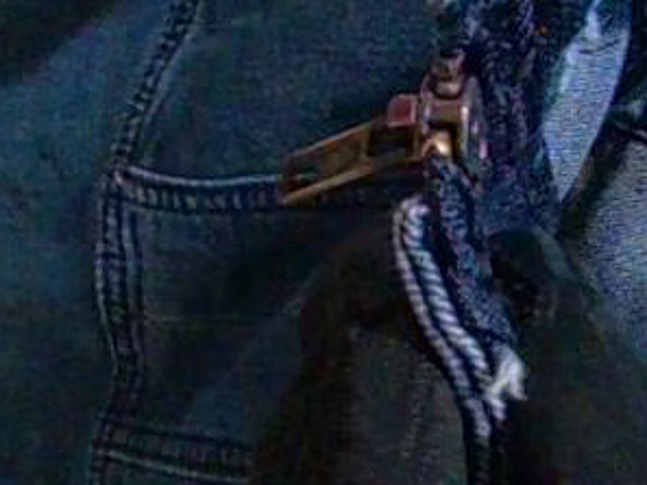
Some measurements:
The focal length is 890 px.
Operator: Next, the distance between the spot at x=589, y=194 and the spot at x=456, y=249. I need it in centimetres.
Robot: About 5.3 centimetres
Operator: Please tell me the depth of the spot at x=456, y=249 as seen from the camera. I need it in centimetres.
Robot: About 7.2 centimetres
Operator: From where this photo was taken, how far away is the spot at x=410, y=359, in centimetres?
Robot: About 6.5 centimetres
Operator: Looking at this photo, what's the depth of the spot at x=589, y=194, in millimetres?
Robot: About 118 millimetres
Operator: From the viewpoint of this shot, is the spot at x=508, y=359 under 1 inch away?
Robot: No
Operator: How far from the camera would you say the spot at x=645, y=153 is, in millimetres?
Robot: About 117 millimetres
